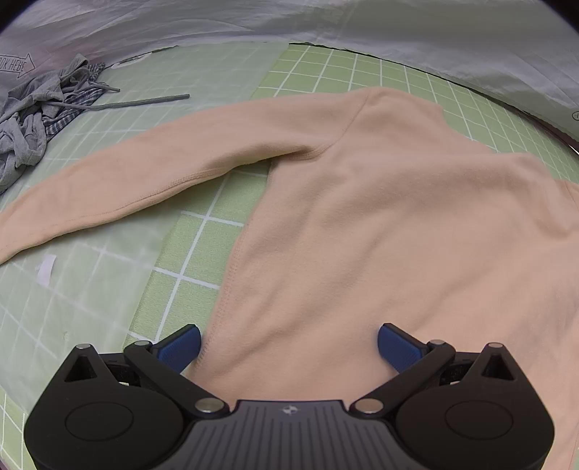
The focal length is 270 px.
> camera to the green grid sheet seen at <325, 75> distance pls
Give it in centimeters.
27.8 cm
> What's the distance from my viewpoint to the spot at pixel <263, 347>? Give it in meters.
0.146 m
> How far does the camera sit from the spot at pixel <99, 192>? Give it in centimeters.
20.0 cm
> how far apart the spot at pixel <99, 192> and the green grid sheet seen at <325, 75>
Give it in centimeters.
29.1 cm
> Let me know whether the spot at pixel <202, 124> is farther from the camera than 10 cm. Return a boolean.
true
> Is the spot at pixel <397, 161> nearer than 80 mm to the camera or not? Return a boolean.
false
